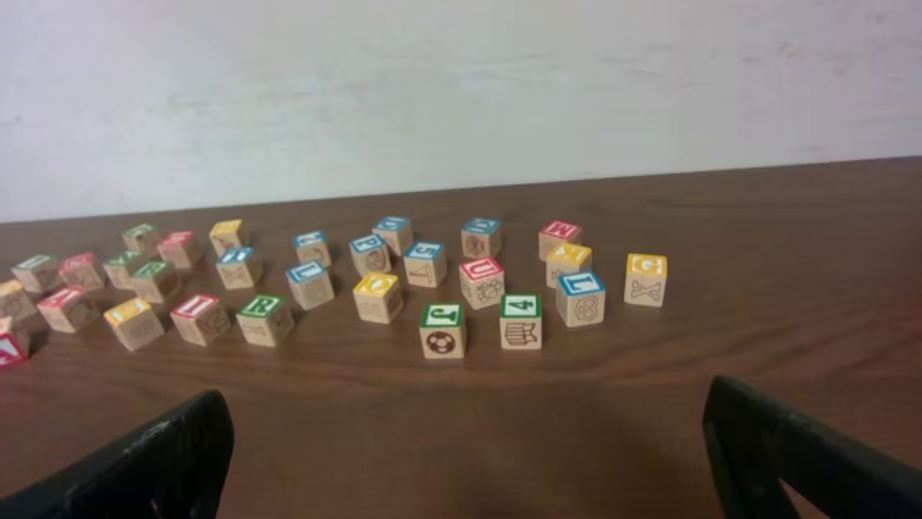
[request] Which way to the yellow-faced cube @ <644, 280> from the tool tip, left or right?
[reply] right
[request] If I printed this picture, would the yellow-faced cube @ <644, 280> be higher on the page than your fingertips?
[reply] yes
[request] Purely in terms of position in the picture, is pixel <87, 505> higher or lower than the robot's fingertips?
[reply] lower
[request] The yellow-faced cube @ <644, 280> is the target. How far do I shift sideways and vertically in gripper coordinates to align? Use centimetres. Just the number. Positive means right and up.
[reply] 14.8, -9.9
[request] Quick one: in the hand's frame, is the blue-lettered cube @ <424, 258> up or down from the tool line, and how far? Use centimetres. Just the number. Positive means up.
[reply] -10.5
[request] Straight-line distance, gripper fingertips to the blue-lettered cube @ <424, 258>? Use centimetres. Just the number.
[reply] 32.8
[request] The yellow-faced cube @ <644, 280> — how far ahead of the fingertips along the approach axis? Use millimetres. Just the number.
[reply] 258
